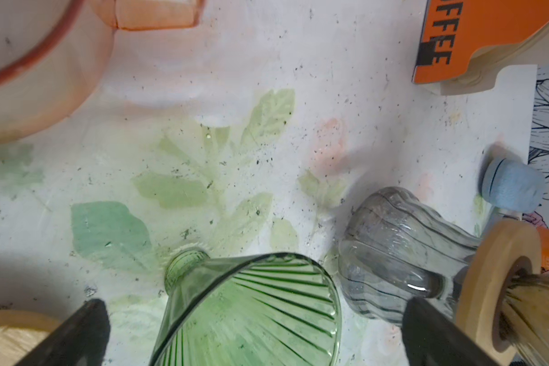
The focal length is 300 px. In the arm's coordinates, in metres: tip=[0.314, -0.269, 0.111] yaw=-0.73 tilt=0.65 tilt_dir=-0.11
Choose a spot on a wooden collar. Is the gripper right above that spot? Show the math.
Wooden collar: at (492, 286)
Where the gripper would land: (163, 221)
Offset right in the image ≈ 0.157 m
Offset up in the image ≈ -0.035 m
Image right, in the arm's axes = (cos(yaw), sin(yaw)) = (cos(-0.73), sin(-0.73)) = (0.745, -0.667)
Image up, in the arm's axes = (-sin(yaw), cos(yaw)) = (0.667, 0.745)
Move = offset right × image right + offset up × image up = 0.157 × (0.745, -0.667) + (-0.035) × (0.667, 0.745) = (0.094, -0.131) m
New position = tip + move = (0.314, -0.269) + (0.094, -0.131) = (0.408, -0.400) m
Length of the move = √(0.094² + (-0.131)²) = 0.161 m
Lined up (within 0.02 m)? 0.161 ≥ 0.02, so no
